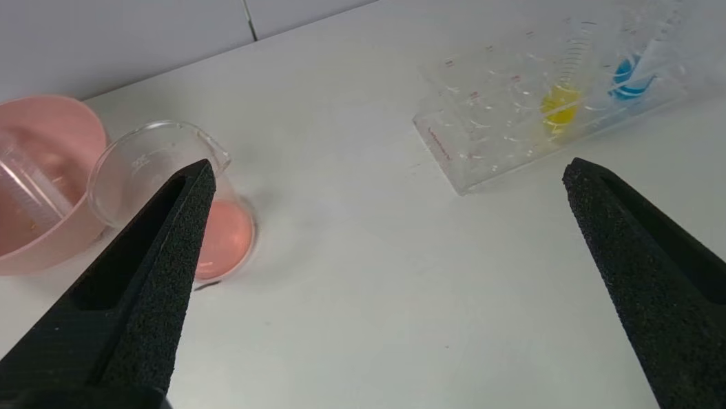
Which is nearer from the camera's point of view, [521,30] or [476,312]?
[476,312]

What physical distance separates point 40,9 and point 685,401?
0.479 metres

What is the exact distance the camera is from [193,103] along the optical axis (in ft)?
1.446

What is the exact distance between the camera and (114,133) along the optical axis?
0.427 meters

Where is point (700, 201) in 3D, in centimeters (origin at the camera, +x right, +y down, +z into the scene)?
(27.3, -0.3, 36.0)

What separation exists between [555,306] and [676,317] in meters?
0.269

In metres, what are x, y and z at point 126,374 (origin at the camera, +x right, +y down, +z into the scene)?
(-0.037, 0.027, 0.070)

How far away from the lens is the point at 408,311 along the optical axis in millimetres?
333

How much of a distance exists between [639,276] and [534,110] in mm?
321

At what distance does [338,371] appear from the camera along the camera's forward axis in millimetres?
316

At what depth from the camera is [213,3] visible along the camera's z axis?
426 millimetres

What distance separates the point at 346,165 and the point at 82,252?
23.7cm

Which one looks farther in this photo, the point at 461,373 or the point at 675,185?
the point at 675,185

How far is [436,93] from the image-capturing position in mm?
426

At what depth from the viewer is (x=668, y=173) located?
0.374 meters

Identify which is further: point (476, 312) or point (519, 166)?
point (519, 166)

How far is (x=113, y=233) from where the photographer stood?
1.267 feet
